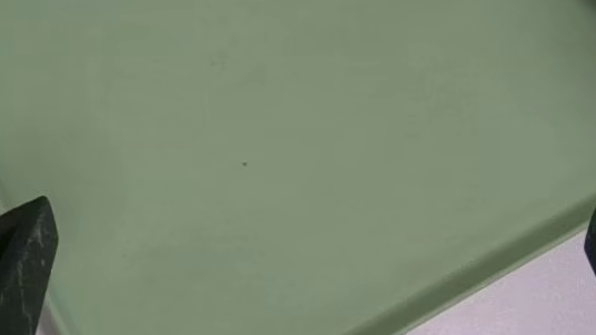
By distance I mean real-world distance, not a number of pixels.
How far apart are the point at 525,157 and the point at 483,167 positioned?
0.021 m

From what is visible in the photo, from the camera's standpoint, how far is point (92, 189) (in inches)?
10.26

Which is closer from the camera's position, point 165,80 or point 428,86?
point 165,80

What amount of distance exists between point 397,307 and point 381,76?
95mm

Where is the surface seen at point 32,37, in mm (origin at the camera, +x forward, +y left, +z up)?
(259, 95, 46)

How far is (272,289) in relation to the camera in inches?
10.96

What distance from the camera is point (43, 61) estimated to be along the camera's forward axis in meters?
0.260

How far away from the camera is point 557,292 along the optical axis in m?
0.319

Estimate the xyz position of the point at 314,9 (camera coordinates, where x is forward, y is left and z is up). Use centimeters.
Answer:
(29.4, -0.6, 6.2)

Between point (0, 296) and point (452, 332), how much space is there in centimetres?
23.6

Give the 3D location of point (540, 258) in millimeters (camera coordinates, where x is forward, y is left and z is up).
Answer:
(318, -107, -41)

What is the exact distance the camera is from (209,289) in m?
0.271

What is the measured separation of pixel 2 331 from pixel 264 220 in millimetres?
182

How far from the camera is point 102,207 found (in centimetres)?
26.1

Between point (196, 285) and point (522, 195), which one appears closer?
point (196, 285)

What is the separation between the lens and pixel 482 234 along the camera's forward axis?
309mm

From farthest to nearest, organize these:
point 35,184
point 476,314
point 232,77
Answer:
point 476,314, point 232,77, point 35,184

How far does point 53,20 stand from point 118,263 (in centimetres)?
9.1

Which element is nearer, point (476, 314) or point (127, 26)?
point (127, 26)

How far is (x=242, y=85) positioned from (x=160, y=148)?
0.041m

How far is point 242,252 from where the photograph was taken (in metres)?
0.276

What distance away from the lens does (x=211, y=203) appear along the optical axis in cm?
27.4

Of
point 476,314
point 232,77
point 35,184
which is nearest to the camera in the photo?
point 35,184
